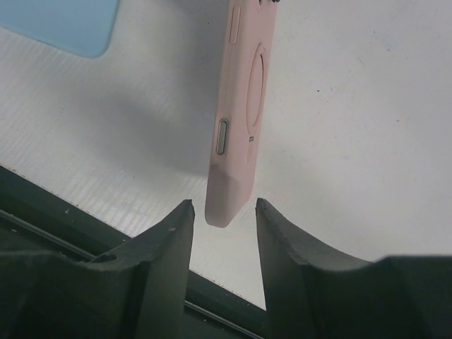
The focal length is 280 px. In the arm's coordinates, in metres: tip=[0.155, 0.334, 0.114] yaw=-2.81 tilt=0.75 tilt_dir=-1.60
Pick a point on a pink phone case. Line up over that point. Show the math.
Pink phone case: at (236, 120)
Where the gripper would land: (223, 205)
Gap right in the image ~ 0.007 m
Gap up in the image ~ 0.045 m
Image right, in the arm's axes = (cos(yaw), sin(yaw)) = (cos(-2.81), sin(-2.81)) = (-0.946, -0.326)
Image up, in the arm's axes = (-sin(yaw), cos(yaw)) = (0.326, -0.946)
Move = gap right * image right + gap up * image up = 0.007 * (-0.946, -0.326) + 0.045 * (0.326, -0.946) = (0.008, -0.045) m
Goal = tip + move = (0.155, 0.334) + (0.008, -0.045) = (0.163, 0.289) m
Distance to move = sqrt(0.008**2 + (-0.045)**2) = 0.046 m
Lined up before moving (within 0.02 m)? 0.046 >= 0.02, so no
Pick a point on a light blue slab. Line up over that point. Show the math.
Light blue slab: at (63, 21)
Where the gripper would land: (223, 205)
Gap right in the image ~ -0.087 m
Gap up in the image ~ 0.113 m
Image right, in the arm's axes = (cos(yaw), sin(yaw)) = (cos(-2.81), sin(-2.81)) = (-0.946, -0.326)
Image up, in the arm's axes = (-sin(yaw), cos(yaw)) = (0.326, -0.946)
Move = gap right * image right + gap up * image up = -0.087 * (-0.946, -0.326) + 0.113 * (0.326, -0.946) = (0.119, -0.079) m
Goal = tip + move = (0.155, 0.334) + (0.119, -0.079) = (0.274, 0.255) m
Distance to move = sqrt(0.119**2 + (-0.079)**2) = 0.143 m
Lined up before moving (within 0.02 m)? 0.143 >= 0.02, so no
